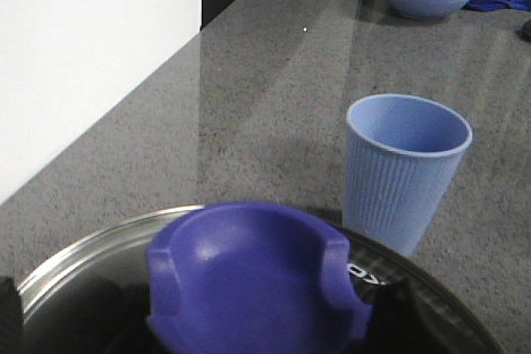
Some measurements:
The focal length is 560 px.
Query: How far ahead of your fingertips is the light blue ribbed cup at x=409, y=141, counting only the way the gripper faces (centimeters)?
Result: 30 cm
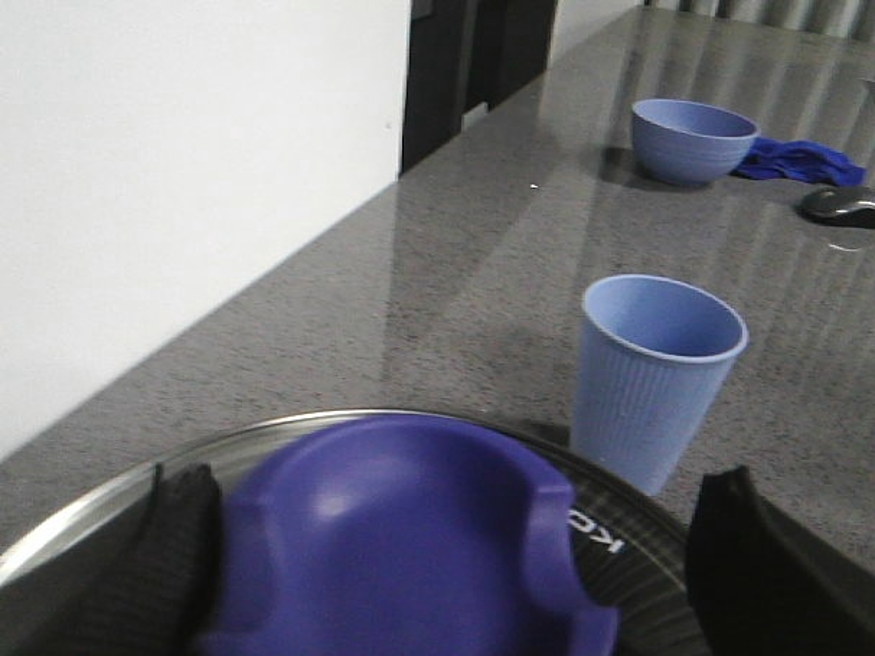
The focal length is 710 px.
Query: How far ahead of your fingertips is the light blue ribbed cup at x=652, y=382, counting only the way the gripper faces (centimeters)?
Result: 22 cm
